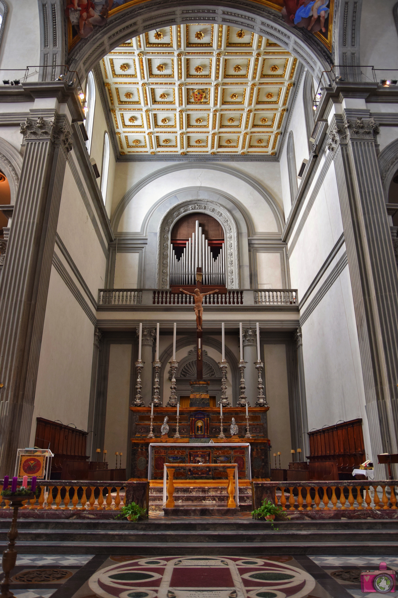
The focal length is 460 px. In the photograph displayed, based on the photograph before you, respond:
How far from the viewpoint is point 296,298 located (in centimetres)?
1519

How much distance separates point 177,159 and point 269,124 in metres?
3.67

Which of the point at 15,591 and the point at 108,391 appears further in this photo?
the point at 108,391

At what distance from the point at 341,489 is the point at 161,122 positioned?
14.4m

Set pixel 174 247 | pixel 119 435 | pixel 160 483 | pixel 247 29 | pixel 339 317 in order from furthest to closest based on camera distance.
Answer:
pixel 174 247 > pixel 119 435 > pixel 247 29 > pixel 339 317 > pixel 160 483

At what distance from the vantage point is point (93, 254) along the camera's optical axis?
14.2 metres

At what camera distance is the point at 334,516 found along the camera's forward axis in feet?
18.6

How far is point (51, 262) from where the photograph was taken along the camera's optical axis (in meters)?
9.27

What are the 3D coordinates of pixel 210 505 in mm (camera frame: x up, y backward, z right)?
(-3082, -6914, 178)

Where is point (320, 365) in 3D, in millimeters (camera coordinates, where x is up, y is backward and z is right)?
(-1730, -11977, 3138)

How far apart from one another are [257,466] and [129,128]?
1292cm

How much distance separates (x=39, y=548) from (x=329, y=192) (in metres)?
9.34

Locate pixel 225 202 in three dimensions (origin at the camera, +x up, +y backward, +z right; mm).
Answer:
(3562, -17156, 967)

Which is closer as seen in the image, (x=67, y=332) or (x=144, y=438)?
(x=144, y=438)

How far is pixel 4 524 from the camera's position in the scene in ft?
17.4

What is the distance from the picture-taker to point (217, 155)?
17969 mm

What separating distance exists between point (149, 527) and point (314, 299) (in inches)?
338

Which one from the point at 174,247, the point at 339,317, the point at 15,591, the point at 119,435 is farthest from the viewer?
the point at 174,247

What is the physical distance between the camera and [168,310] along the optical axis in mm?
14891

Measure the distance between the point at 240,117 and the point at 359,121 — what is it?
7435 millimetres

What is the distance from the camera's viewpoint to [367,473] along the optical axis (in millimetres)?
7812

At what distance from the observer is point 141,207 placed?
56.5 ft

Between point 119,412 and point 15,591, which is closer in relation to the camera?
point 15,591
